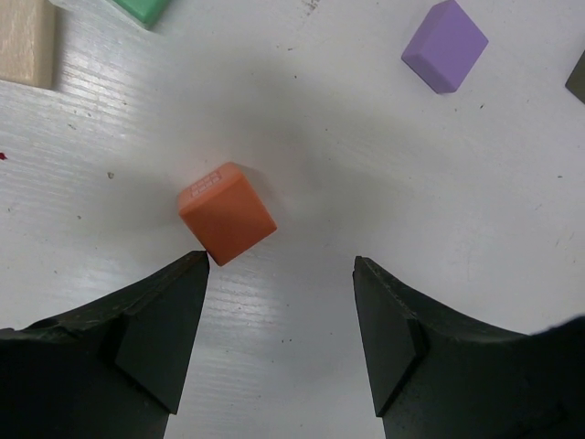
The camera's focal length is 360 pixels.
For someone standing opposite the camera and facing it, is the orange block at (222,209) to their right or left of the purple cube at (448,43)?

right

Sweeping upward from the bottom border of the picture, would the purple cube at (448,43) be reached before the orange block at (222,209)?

no

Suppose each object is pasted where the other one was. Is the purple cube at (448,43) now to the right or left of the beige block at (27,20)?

left

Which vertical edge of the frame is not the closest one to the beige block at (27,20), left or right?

right

